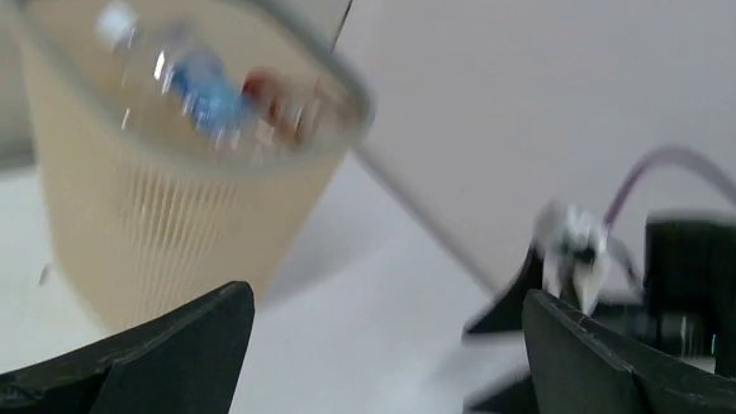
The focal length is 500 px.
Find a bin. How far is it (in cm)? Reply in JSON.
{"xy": [158, 219], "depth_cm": 34.9}
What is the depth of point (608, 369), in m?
0.09
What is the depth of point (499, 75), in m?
0.71
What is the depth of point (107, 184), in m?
0.33
